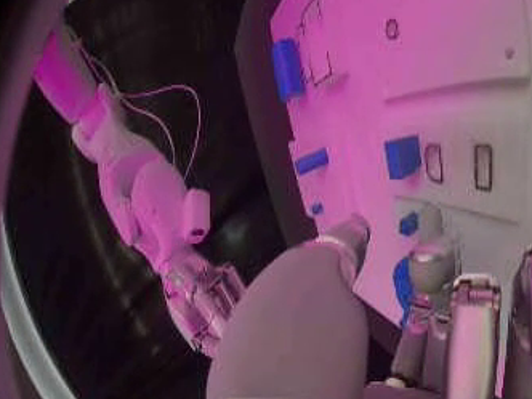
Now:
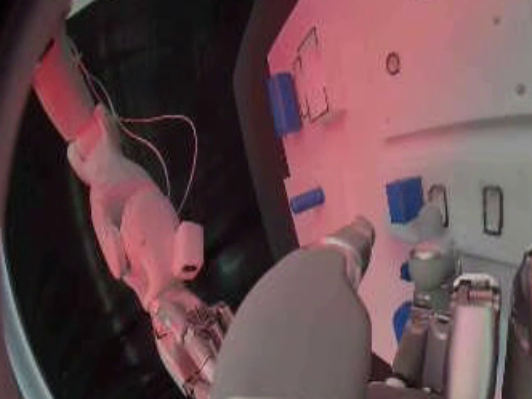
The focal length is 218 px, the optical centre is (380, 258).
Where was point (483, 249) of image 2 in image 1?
[474, 204]
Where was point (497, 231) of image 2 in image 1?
[487, 187]
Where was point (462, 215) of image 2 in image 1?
[455, 172]
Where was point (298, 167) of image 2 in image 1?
[302, 130]
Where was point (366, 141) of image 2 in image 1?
[367, 103]
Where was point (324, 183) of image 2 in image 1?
[328, 144]
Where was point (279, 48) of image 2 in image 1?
[281, 15]
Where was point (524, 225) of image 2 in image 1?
[513, 181]
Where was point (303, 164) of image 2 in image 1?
[307, 126]
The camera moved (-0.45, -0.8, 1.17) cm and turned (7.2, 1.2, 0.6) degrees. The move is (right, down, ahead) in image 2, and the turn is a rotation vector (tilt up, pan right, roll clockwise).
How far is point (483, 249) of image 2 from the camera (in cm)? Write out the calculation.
In image 1: (474, 204)
Lens distortion: too large to triangulate
Depth by eye ~ 12.8 cm
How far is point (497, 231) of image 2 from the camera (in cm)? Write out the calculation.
In image 1: (487, 187)
Lens distortion: too large to triangulate
Depth by eye ~ 11.8 cm
